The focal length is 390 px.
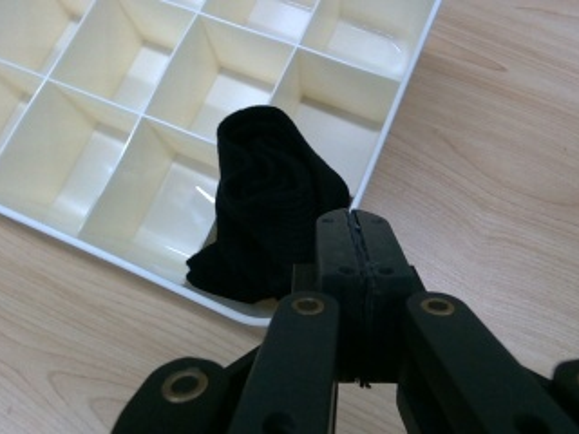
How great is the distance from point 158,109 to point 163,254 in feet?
0.273

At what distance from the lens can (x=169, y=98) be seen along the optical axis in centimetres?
23.4

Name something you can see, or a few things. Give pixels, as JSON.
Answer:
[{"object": "black sock", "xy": [270, 212]}]

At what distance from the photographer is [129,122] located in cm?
23.2

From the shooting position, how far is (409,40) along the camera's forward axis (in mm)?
240

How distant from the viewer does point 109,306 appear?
0.230m

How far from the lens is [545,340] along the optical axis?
200 mm

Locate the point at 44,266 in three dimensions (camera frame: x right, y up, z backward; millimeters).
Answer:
(-143, -29, -239)

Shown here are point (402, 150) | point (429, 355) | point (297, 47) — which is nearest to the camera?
point (429, 355)

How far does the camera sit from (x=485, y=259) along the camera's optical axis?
0.697 ft

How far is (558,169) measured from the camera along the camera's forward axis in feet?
0.719

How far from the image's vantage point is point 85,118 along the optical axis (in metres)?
0.251

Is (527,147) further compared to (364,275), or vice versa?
(527,147)

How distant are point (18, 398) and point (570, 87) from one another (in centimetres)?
36.8

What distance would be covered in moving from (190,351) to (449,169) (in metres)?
0.180

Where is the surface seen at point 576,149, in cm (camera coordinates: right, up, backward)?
(17.0, 4.0, -22.1)

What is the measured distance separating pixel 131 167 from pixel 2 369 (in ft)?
0.438

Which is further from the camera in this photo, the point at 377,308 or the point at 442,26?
the point at 442,26
